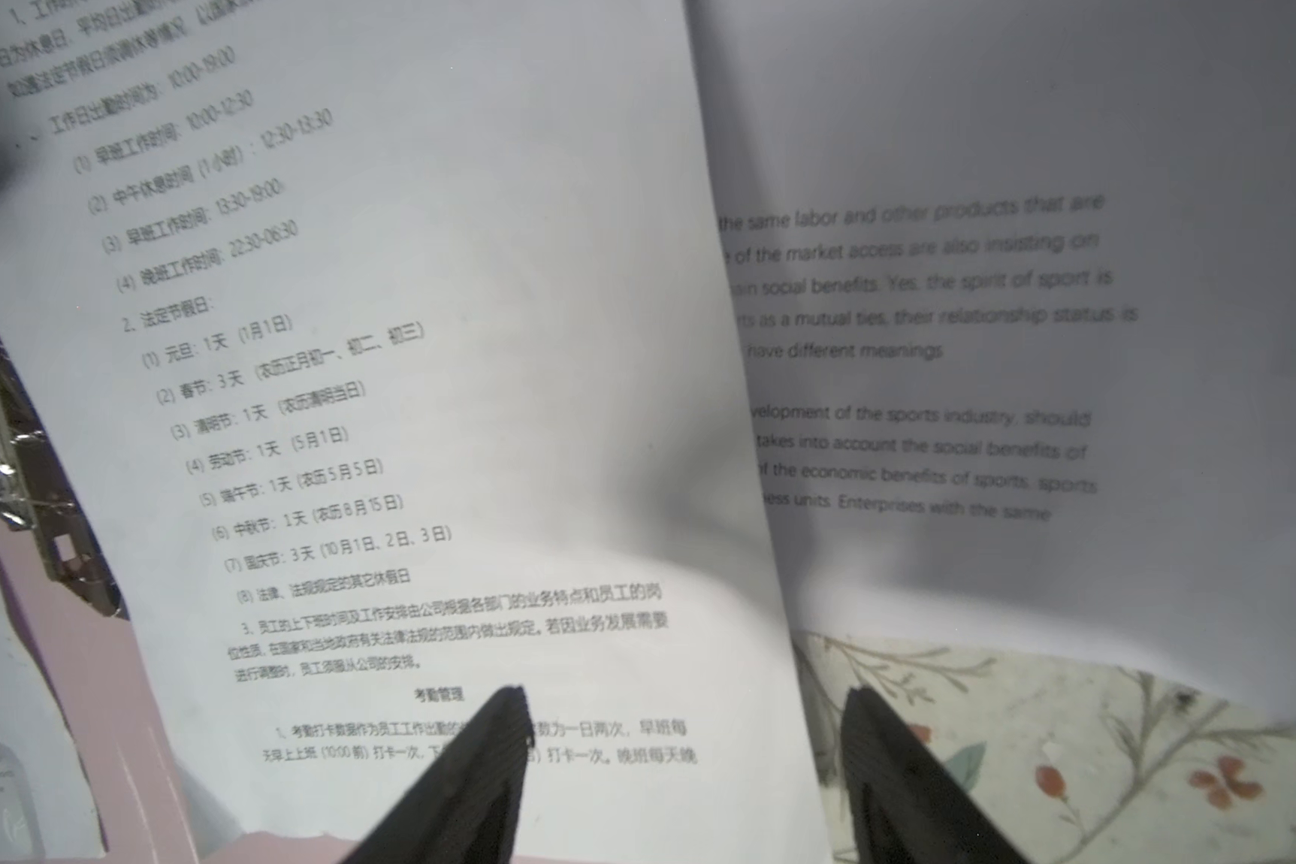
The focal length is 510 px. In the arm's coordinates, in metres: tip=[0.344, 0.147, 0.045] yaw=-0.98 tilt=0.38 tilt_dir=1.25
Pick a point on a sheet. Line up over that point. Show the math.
Sheet: at (364, 312)
Spot straight below the gripper: (713, 620)
Error right in the image: about -0.082 m
Error up in the image: about 0.071 m
Image right, in the arm's axes = (cos(yaw), sin(yaw)) = (cos(-0.98), sin(-0.98)) = (0.557, -0.830)
Image up, in the arm's axes = (-sin(yaw), cos(yaw)) = (0.830, 0.557)
Move = error right * image right + error up * image up = -0.082 * (0.557, -0.830) + 0.071 * (0.830, 0.557) = (0.013, 0.108) m
New position = tip + move = (0.344, 0.147) + (0.013, 0.108) = (0.357, 0.255) m
Length of the move = sqrt(0.013^2 + 0.108^2) = 0.109 m
Lined up before the move (within 0.02 m)? 0.109 >= 0.02, so no
